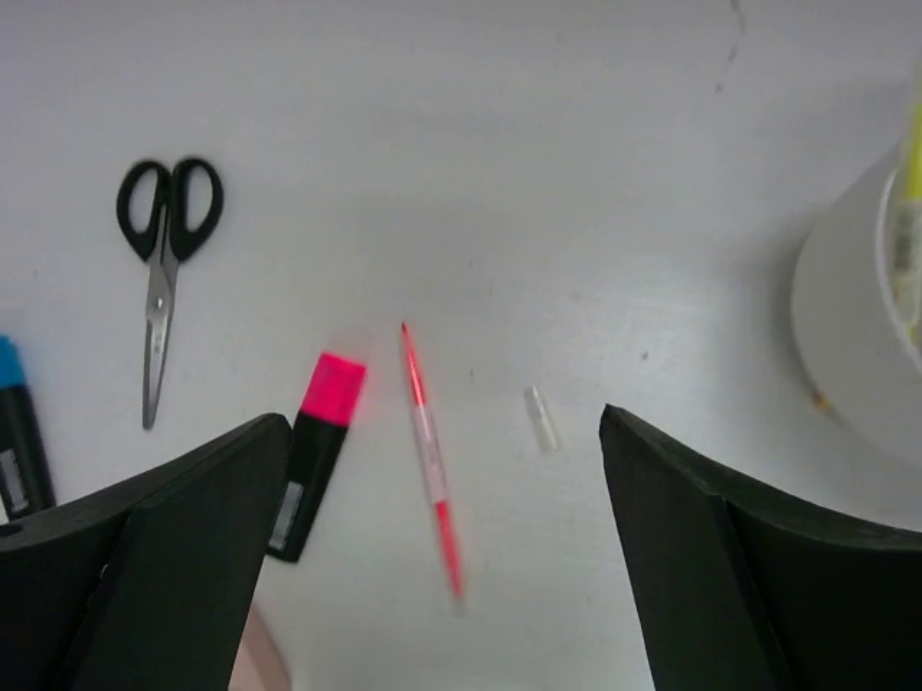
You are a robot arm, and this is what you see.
If the end effector travels 10 cm straight along where it's pointed, does it stop short of the pink-cored translucent pen? Answer: No.
In which direction and by how much should the end effector translate sideways to align with the pink-cored translucent pen? Answer: Best guess: 0.9 cm left.
